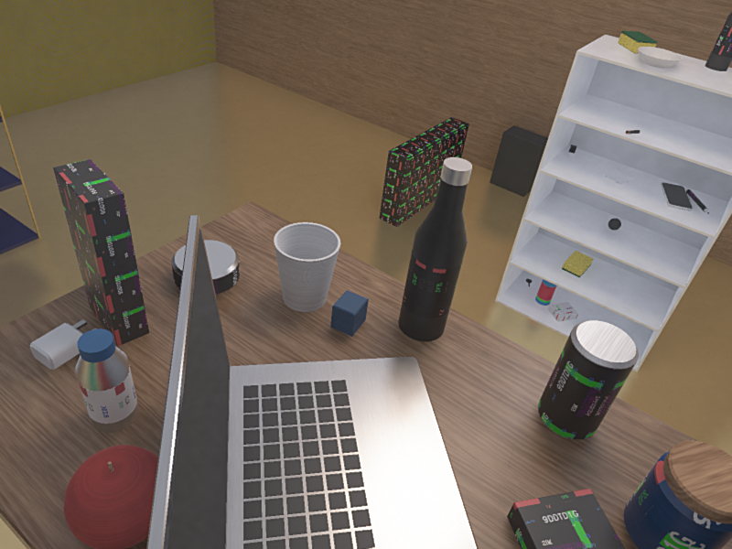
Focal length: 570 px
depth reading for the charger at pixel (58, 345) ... 60.8 cm
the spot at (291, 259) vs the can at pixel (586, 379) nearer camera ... the can at pixel (586, 379)
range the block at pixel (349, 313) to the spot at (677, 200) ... 151.8 cm
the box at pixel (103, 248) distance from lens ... 56.8 cm
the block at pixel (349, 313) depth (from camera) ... 67.9 cm
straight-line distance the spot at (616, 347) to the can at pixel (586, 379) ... 4.3 cm
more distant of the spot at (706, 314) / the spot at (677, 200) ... the spot at (706, 314)
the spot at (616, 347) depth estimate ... 55.5 cm
